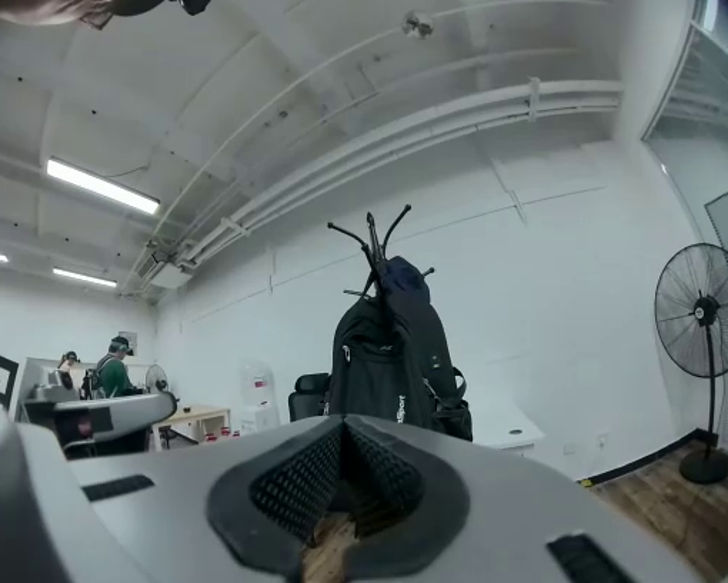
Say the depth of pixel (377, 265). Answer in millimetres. 707
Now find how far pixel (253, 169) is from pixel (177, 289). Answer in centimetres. 323.7
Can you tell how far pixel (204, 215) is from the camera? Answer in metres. 2.387
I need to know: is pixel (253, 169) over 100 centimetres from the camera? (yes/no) Yes
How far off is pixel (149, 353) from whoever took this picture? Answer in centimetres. 361.9
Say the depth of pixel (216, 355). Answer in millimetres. 2540
